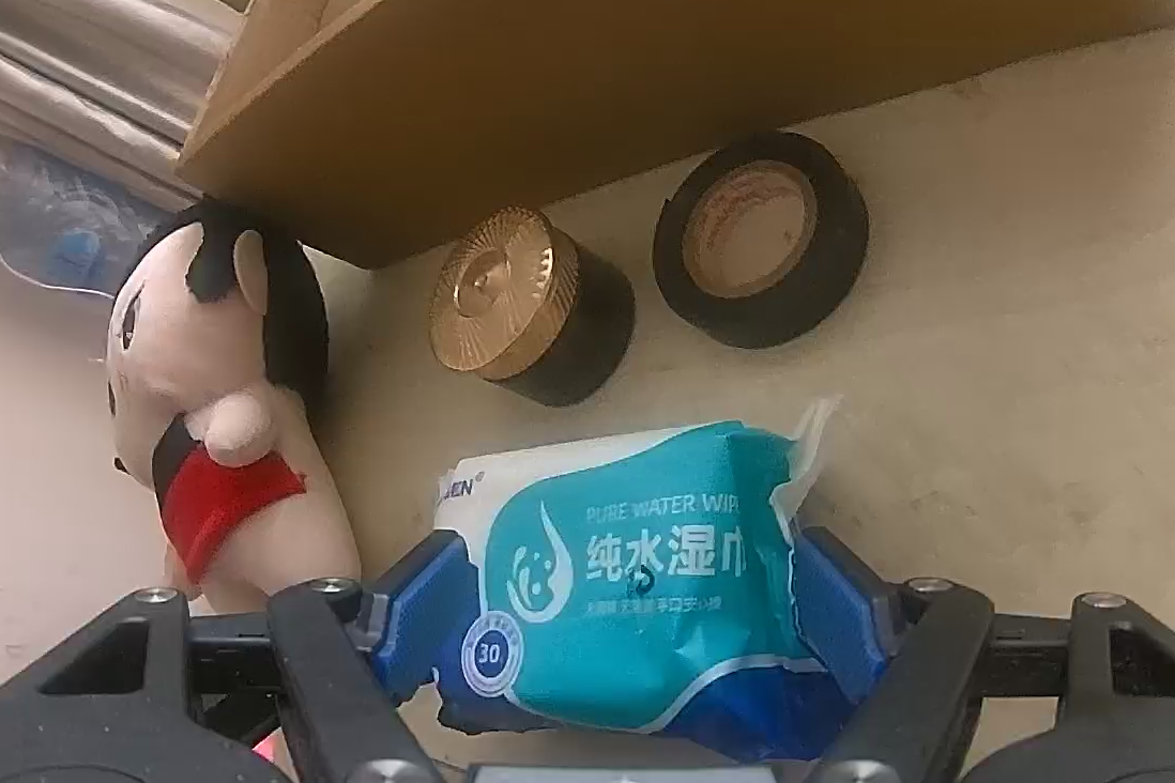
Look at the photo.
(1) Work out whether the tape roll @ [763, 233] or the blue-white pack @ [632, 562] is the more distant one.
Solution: That would be the tape roll.
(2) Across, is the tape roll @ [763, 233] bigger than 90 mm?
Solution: No
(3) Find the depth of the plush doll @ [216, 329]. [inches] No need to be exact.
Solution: Roughly 12 in from the viewpoint.
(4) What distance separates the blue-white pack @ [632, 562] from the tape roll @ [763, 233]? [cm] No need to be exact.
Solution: I get 14 cm.
